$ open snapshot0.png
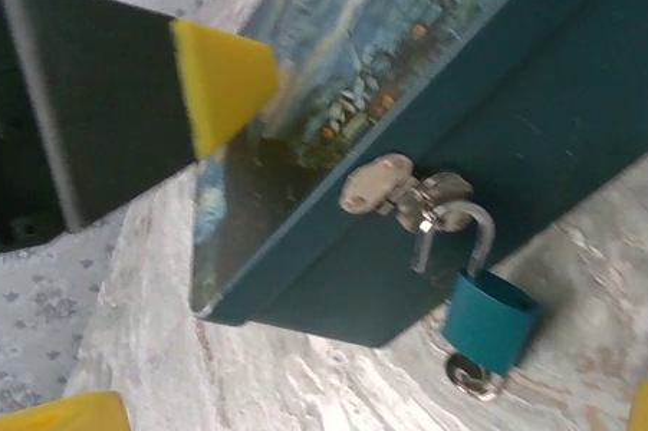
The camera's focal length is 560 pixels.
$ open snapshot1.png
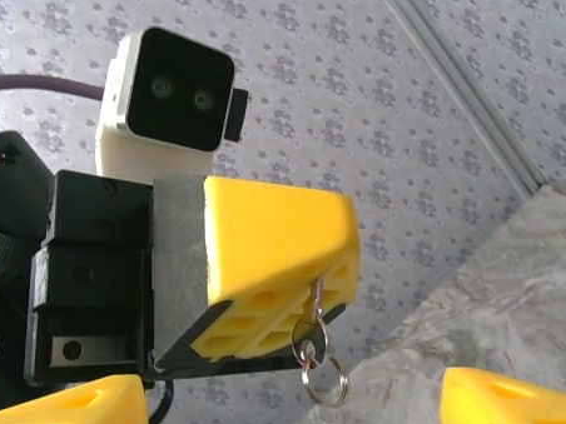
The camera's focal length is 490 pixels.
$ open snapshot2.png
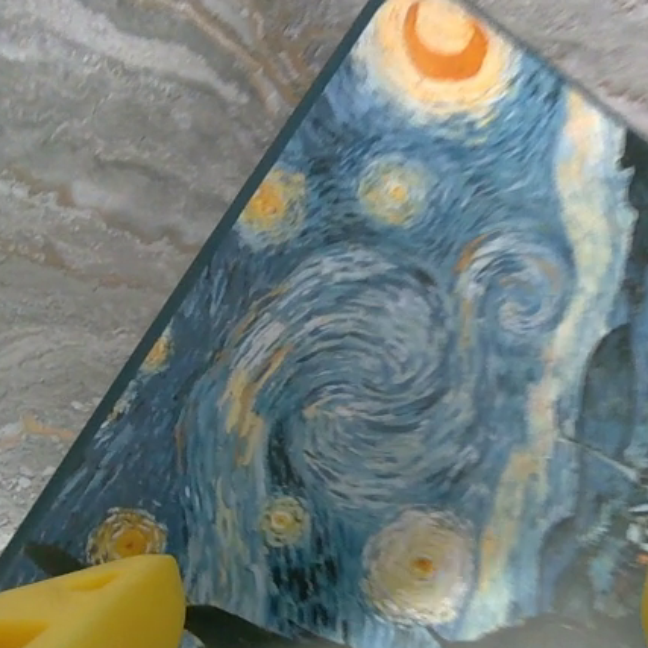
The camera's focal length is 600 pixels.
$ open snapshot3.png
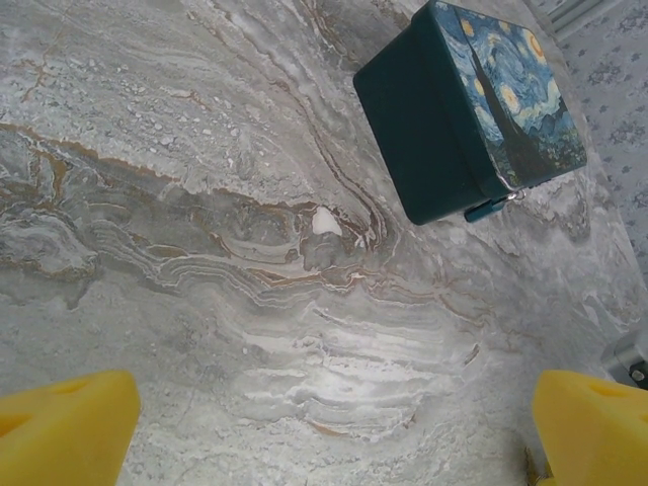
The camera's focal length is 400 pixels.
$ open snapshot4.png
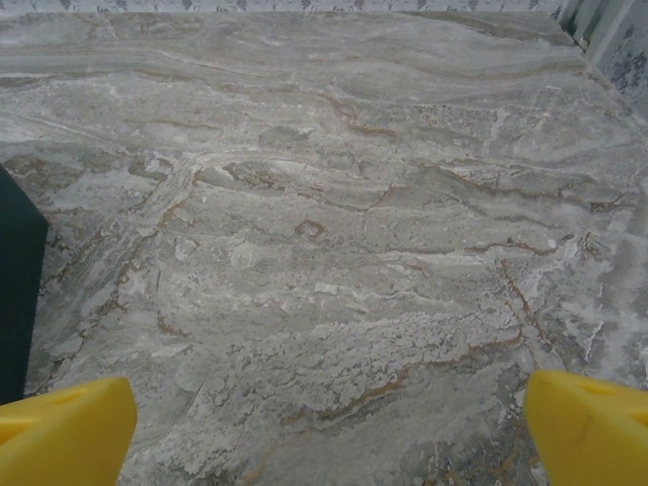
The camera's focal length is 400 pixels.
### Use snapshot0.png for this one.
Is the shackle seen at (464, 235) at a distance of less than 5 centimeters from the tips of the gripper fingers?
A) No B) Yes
A) No

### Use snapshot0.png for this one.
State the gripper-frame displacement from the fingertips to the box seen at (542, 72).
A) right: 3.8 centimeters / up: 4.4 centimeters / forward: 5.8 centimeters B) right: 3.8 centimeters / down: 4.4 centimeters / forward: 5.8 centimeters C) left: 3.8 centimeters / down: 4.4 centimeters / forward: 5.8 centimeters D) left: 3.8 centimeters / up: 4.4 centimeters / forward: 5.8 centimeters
A) right: 3.8 centimeters / up: 4.4 centimeters / forward: 5.8 centimeters

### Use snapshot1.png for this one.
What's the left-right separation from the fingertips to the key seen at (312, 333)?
right: 0.6 centimeters

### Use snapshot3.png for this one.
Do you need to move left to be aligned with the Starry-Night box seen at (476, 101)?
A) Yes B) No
B) No

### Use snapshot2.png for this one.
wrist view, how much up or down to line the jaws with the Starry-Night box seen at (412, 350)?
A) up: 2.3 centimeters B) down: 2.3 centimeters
A) up: 2.3 centimeters

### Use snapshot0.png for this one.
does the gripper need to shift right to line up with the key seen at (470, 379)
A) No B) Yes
B) Yes

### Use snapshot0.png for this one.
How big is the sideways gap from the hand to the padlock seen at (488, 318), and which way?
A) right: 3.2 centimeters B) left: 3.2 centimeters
A) right: 3.2 centimeters

